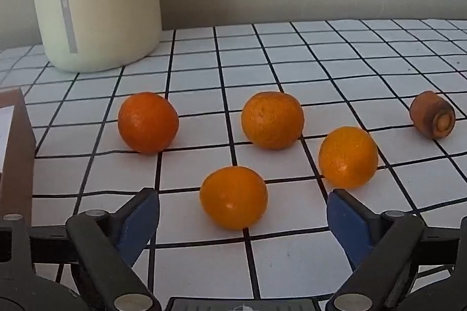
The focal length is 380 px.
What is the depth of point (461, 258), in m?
0.07
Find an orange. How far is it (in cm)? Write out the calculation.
Pixel: (234, 196)
Opposite edges: (211, 173), (258, 219)
Size in the image = √((258 − 211)² + (219 − 173)²) = 66 px
True size ≈ 3.2 cm
Distance = focal length × true size ÷ size in the image = 380 × 3.2 ÷ 66 = 18.4 cm
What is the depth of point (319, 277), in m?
0.16
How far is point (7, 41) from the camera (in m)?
0.46
